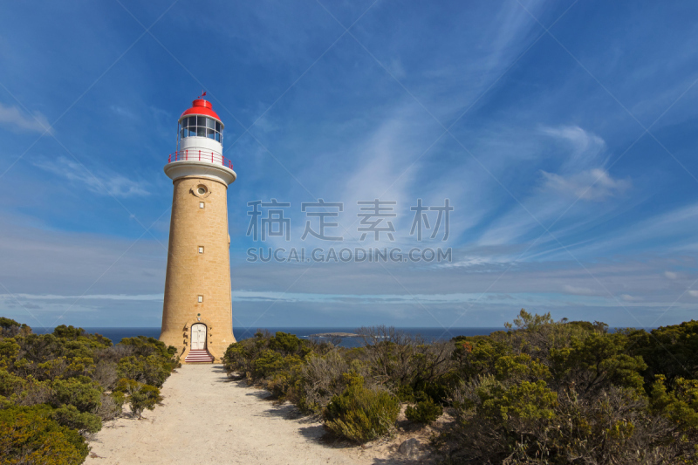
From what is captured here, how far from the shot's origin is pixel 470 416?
5938 mm

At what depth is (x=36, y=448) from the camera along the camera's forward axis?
490 centimetres

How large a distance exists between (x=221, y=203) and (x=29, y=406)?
53.2ft

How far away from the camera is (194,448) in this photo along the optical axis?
7402 millimetres

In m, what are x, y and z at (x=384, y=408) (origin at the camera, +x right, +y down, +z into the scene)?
(0.69, 3.44, 7.36)

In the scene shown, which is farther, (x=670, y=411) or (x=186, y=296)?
(x=186, y=296)

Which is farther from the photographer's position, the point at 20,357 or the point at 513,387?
the point at 20,357

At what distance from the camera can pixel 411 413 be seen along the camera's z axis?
7441 millimetres

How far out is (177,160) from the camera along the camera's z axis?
20922mm

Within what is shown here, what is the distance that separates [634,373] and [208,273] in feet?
61.5

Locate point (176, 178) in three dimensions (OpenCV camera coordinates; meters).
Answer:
(-9.60, -3.01, 21.03)

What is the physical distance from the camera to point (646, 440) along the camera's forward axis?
4438mm

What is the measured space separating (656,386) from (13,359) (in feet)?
43.1

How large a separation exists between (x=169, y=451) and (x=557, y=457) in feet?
22.0

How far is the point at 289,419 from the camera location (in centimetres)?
955

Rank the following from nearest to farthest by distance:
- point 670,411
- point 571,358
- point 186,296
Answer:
point 670,411, point 571,358, point 186,296

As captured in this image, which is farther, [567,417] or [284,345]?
[284,345]

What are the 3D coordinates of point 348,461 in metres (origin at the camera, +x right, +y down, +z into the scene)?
(-0.01, 4.01, 6.60)

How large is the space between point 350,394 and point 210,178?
16.5m

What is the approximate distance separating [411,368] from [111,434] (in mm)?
6711

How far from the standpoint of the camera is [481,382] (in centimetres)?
627

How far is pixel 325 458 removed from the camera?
6809 millimetres

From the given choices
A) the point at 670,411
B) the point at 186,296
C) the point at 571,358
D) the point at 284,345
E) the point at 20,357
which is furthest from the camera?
the point at 186,296
